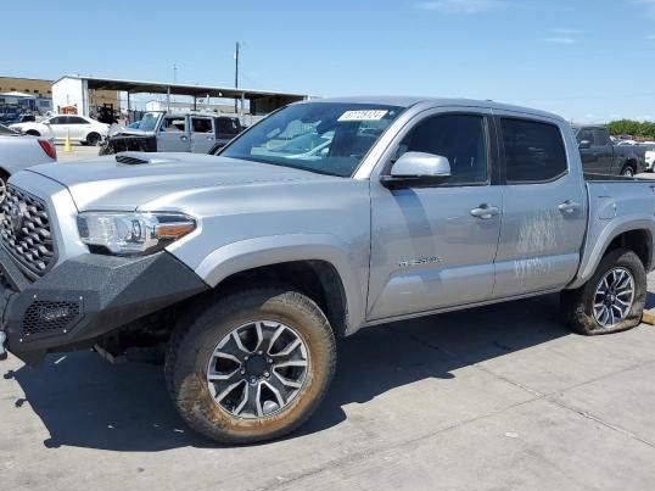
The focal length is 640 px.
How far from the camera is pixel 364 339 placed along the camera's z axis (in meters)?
5.07

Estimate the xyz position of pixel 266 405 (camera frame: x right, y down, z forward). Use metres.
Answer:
(-0.32, 0.83, 3.31)

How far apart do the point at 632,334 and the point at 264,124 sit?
3.62 meters

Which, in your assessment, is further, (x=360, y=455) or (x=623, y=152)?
(x=623, y=152)

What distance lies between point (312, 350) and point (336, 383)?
35.9 inches

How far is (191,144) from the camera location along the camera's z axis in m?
19.7

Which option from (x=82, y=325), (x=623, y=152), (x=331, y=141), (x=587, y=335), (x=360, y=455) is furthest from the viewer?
(x=623, y=152)

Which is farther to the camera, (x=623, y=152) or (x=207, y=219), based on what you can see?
(x=623, y=152)

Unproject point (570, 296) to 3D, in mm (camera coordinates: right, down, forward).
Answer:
(2028, 427, 5327)

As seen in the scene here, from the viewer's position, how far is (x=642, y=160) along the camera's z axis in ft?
71.8

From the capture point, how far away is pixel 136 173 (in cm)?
324

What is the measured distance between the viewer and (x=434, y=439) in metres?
3.45

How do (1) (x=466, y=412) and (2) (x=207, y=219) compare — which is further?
(1) (x=466, y=412)

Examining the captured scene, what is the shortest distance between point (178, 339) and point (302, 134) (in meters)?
1.75

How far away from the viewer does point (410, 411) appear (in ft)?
12.4

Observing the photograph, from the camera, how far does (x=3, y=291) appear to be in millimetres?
3078

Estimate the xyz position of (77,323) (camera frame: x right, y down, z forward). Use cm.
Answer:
(-107, 33, 274)

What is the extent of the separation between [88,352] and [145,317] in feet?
5.33

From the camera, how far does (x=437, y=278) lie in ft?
12.8

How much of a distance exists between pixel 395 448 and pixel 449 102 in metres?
2.19

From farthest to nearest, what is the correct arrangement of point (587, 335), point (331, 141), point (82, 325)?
point (587, 335)
point (331, 141)
point (82, 325)

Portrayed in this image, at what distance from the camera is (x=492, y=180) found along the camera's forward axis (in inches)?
166

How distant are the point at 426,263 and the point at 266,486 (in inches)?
62.8
